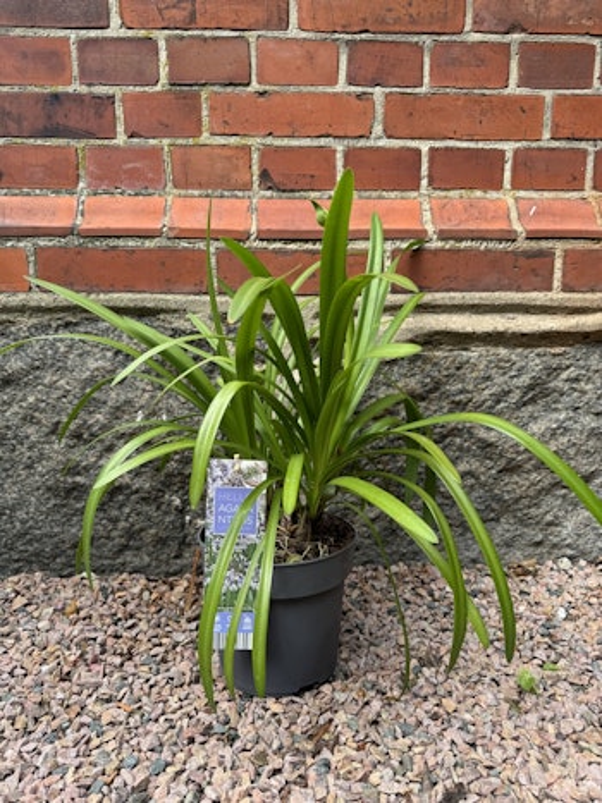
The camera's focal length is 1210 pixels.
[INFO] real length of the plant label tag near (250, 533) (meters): 0.224
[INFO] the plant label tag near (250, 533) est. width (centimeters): 6.3
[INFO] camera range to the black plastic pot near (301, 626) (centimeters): 147.9
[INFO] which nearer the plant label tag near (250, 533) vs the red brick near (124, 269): plant label tag
